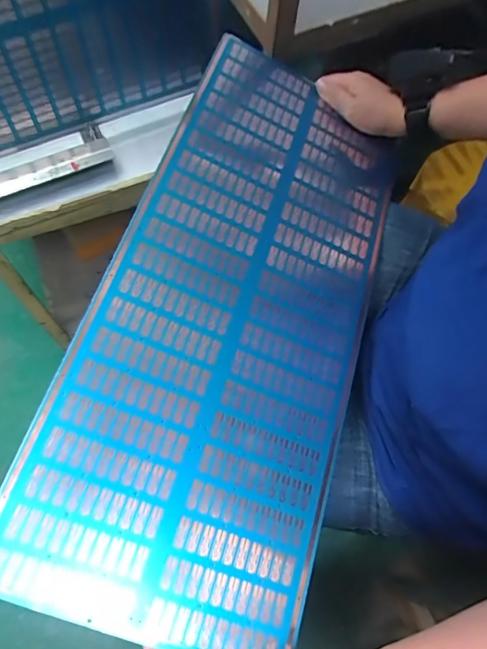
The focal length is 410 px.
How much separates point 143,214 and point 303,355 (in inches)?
7.93

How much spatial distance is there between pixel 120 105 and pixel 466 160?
2.004 feet

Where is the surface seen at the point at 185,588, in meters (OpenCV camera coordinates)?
(-0.045, 0.205, 0.292)

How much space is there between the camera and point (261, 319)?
40.2 cm

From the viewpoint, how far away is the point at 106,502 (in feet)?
0.97

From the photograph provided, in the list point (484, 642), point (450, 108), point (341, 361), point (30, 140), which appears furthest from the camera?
point (30, 140)

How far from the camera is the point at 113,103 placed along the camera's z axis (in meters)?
0.59

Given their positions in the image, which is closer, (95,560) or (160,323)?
(95,560)

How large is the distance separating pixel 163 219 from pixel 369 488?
35.3 centimetres

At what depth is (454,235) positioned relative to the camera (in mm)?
365

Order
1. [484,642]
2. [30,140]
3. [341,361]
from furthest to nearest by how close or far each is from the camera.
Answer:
1. [30,140]
2. [341,361]
3. [484,642]

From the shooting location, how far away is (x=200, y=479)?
0.33 meters

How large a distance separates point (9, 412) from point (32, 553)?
0.74 meters

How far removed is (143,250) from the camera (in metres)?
0.38

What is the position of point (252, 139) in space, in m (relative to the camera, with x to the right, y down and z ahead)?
(0.006, -0.197, 0.489)

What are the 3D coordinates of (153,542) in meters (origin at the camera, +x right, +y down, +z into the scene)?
(-0.070, 0.170, 0.295)

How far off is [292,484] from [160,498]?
0.382 feet

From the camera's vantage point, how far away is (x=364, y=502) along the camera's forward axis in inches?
17.64

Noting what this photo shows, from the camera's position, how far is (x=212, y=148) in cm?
45.9

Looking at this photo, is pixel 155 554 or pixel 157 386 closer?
pixel 155 554

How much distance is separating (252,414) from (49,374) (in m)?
0.76

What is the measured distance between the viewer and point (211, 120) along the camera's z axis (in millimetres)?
474

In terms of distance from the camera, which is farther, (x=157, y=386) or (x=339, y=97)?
(x=339, y=97)
